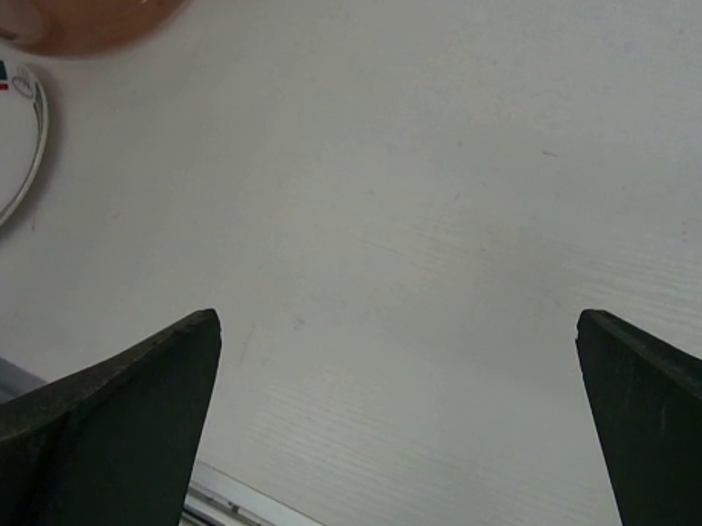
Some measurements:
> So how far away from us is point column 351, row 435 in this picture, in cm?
39.6 cm
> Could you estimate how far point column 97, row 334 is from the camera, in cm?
50.7 cm
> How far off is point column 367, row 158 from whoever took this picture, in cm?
43.5 cm
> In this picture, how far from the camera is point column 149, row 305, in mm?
491 mm
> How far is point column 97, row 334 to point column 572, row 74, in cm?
41.5 cm
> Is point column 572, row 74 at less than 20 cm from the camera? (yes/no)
no
